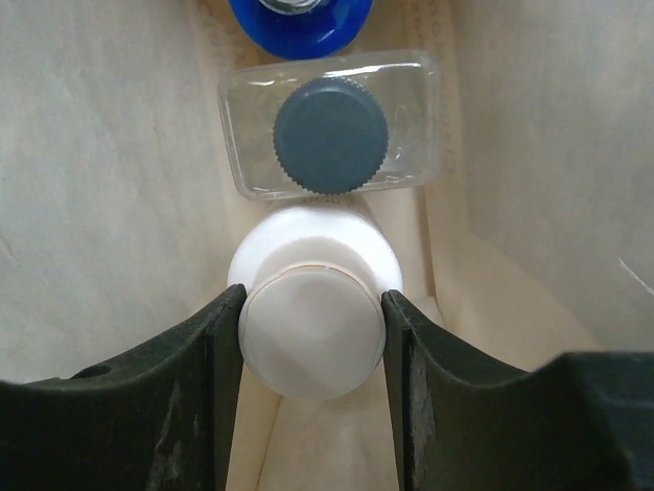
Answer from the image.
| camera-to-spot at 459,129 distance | 21 centimeters |
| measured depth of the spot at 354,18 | 15 centimeters |
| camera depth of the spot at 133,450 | 6 centimeters |
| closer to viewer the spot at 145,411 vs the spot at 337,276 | the spot at 145,411 |
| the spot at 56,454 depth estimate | 4 centimeters |
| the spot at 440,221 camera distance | 26 centimeters |
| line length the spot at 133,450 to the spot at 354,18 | 15 centimeters |
